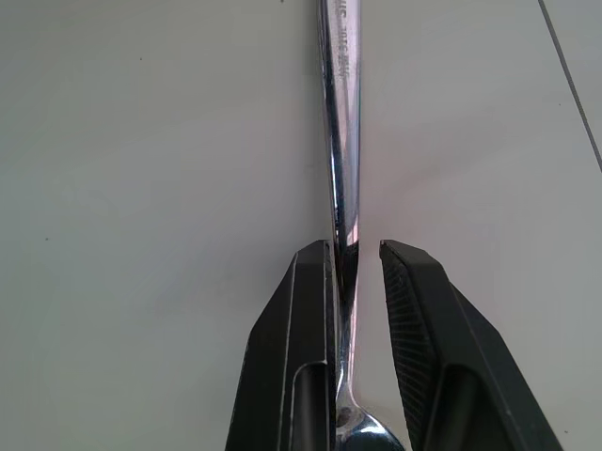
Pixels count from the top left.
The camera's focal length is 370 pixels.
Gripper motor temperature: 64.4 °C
Query: Determine whether the spot at pixel <571, 144> is located at a distance greater than 20 cm from the camera. Yes or no?
Result: no
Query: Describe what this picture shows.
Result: A shiny metal utensil, which looks like a spoon, lies on a light grey surface between the two black jaws of a gripper.
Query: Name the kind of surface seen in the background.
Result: A plain, smooth, light grey surface
Query: Of the metal spoon at pixel <340, 141> and the spot at pixel <310, 290>, which sits deeper in the scene?
Result: metal spoon at pixel <340, 141>
Query: Could you estimate how far the spot at pixel <347, 303> is from the camera in centimeters? Number only.
Result: 9.8
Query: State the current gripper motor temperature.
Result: 64.4 °C
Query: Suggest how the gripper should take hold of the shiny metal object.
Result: Close the jaws gently around its narrow handle
